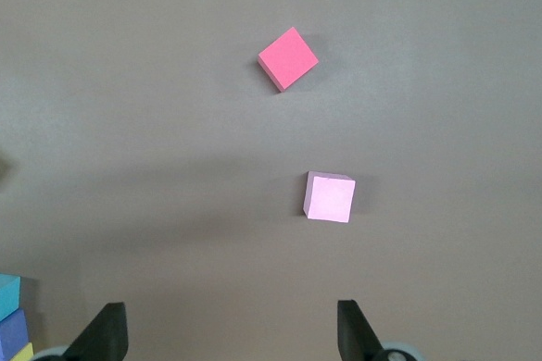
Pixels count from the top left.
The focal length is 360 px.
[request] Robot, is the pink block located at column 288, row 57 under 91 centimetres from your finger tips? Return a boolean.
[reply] True
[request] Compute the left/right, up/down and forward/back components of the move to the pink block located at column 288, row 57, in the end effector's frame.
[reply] Right by 5.7 centimetres, up by 18.0 centimetres and forward by 34.3 centimetres
